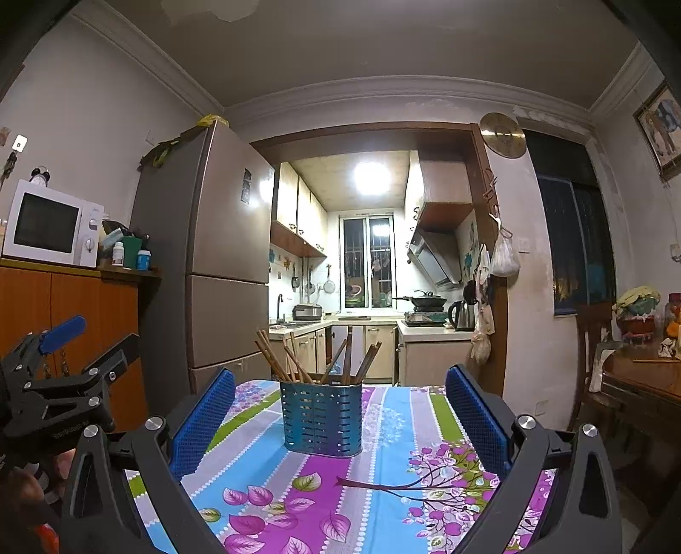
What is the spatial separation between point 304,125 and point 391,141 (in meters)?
0.60

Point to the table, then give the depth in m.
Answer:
[383,503], 0.259 m

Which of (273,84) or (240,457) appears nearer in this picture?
(240,457)

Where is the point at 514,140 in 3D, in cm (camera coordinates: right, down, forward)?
(115.3, -98.4, 122.8)

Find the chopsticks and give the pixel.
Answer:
[298, 362]

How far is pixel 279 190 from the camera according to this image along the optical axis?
208.0 centimetres

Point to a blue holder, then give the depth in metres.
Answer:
(321, 420), 0.404 metres

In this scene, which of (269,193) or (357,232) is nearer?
(269,193)

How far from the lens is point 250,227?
1.20m

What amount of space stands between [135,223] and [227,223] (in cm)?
56.7

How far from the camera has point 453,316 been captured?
5.583 feet

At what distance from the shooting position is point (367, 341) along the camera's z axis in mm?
3060

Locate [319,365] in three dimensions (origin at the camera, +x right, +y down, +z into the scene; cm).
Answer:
(-19.4, 75.5, 256.4)

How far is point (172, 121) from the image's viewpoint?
120.5 cm

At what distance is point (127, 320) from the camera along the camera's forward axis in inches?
29.84

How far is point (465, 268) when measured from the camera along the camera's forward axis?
77.88 inches

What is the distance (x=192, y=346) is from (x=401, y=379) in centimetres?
146.0

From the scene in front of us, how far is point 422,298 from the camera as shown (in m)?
2.17

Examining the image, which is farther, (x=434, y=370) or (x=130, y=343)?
(x=434, y=370)

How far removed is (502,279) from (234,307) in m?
1.38
